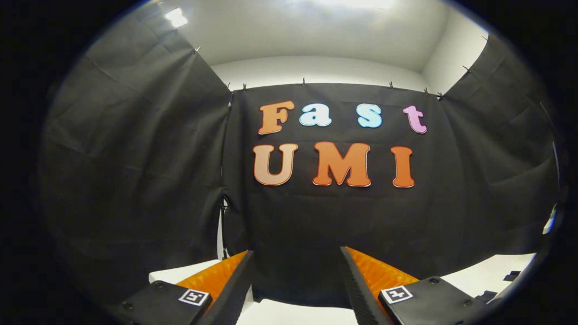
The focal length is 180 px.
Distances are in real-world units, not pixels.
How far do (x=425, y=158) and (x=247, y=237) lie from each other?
5.175ft

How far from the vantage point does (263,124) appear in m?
1.442

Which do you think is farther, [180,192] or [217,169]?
[217,169]

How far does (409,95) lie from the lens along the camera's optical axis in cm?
125.9

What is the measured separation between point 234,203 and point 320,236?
711mm

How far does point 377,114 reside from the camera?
1242 millimetres

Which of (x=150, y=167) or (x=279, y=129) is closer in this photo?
(x=150, y=167)

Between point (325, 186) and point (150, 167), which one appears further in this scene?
point (325, 186)

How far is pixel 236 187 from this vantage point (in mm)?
1355

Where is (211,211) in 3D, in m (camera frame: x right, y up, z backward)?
(-0.595, -0.416, -1.211)

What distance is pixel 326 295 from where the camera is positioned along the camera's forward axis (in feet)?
3.119

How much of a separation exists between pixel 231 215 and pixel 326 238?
0.760m

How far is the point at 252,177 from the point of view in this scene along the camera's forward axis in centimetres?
135.9

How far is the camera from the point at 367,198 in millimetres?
1093

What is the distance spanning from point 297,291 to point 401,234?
3.101ft

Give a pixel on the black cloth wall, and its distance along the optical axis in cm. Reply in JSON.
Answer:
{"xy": [326, 221], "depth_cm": 112.6}

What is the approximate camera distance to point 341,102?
1.339 m

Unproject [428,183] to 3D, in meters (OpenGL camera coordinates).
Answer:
(1.031, -0.157, -1.002)
